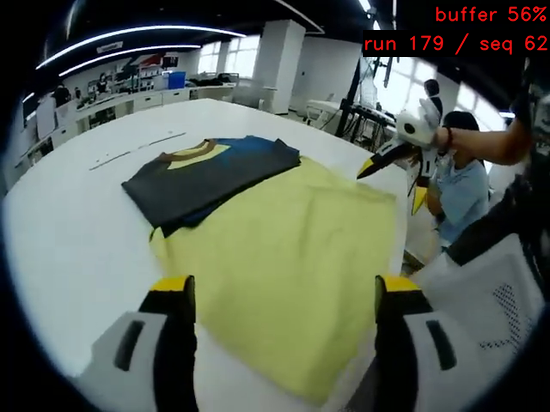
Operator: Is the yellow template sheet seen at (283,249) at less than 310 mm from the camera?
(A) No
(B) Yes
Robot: B
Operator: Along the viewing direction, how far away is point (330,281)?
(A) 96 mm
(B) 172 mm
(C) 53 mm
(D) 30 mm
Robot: B
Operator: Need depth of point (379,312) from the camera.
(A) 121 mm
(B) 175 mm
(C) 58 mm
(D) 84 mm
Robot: D
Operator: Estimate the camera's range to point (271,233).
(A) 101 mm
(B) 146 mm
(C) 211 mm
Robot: C
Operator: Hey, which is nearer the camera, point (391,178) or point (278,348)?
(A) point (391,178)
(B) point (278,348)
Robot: B
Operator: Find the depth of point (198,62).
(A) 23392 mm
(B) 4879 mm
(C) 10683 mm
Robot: B
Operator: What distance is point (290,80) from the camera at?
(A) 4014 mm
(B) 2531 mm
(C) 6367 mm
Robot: A
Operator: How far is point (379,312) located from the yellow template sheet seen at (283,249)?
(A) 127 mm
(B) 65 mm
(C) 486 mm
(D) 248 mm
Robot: A
